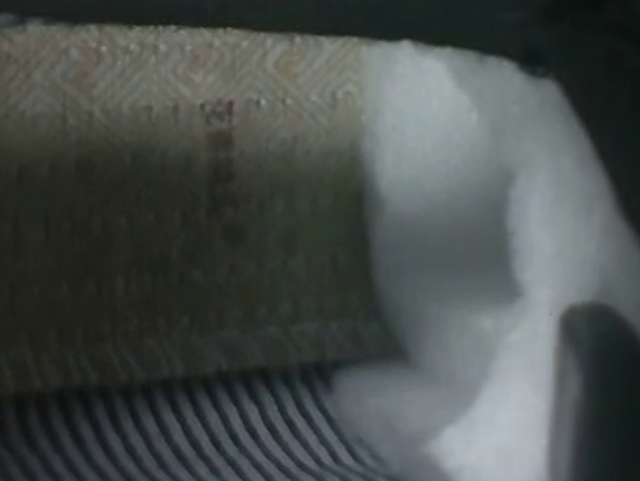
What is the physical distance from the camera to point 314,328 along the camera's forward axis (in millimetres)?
185

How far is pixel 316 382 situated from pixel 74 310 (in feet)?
0.126

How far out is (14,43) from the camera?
0.166 m

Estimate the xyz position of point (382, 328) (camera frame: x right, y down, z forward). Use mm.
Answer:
(10, 14, 184)

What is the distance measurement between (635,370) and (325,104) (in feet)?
0.293

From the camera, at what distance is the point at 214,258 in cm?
18.3

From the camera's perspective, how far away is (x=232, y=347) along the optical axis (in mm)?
183

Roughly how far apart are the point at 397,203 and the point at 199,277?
0.110ft

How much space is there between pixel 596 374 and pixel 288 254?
83 millimetres

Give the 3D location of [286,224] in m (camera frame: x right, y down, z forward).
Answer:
(-0.005, -0.002, 0.183)

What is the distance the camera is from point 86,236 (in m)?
0.177

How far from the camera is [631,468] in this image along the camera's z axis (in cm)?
8.8

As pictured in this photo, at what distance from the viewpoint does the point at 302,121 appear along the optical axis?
0.180 meters

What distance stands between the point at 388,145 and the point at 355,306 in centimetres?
2.8

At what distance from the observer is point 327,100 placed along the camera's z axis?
0.180m

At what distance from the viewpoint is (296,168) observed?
0.182 m

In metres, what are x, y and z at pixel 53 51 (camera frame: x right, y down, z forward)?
(-0.039, -0.027, 0.168)
